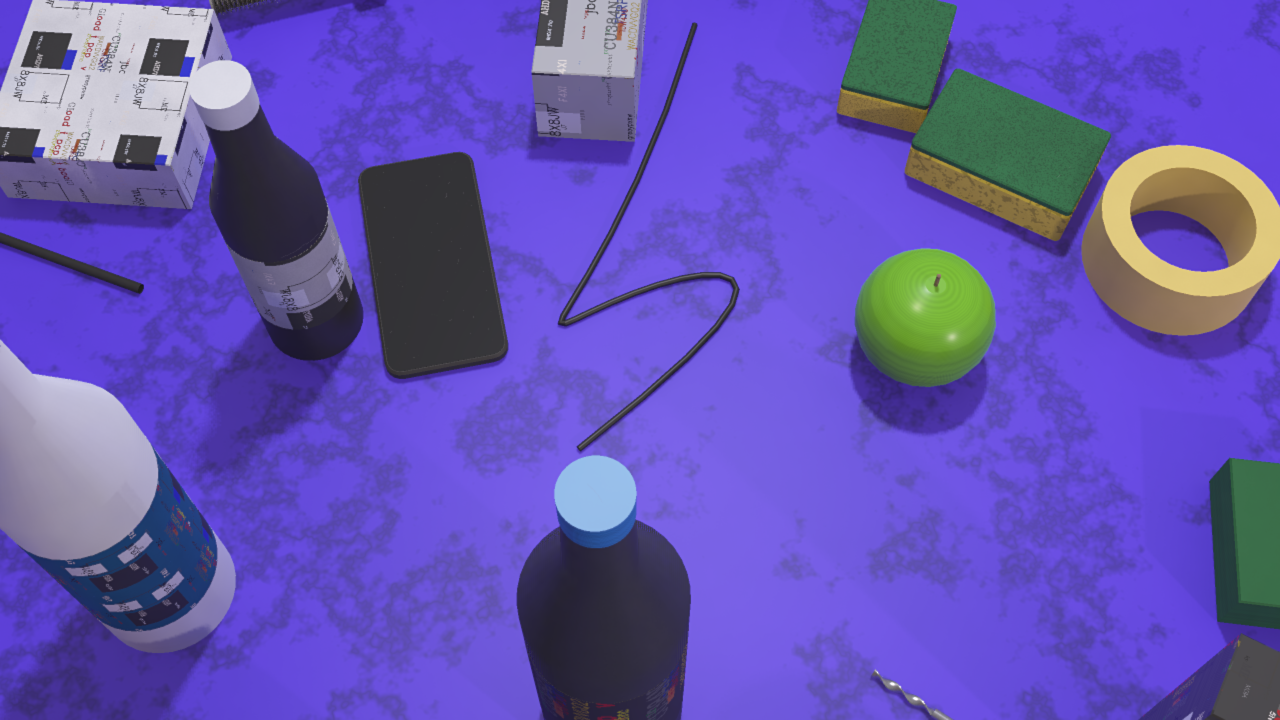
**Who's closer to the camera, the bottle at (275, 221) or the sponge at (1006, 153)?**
the bottle

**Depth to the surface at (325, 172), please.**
96.6 cm

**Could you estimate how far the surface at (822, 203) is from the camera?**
95.3 cm

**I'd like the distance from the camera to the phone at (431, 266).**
92.2 cm

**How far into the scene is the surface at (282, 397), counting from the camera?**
88.8 cm

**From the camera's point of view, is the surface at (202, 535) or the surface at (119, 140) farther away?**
the surface at (119, 140)

